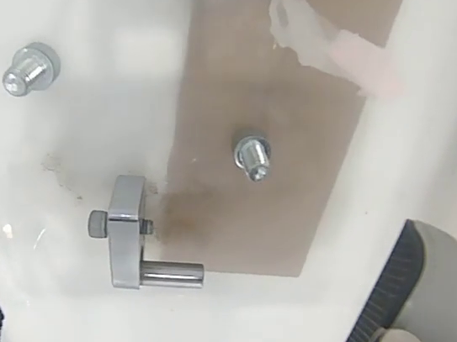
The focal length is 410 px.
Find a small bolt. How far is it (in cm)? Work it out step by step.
Position in the image: (33, 70)
Endpoints: (19, 49), (39, 89)
Size in the image = sqrt((39 - 19)**2 + (89 - 49)**2) = 45 px
Physical size ~ 1.3 cm
Distance from the camera = focal length * physical size / size in the image = 410 * 1.3 / 45 = 11.8 cm
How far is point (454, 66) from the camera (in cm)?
12.9
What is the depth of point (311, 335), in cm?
21.0
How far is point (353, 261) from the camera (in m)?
0.179
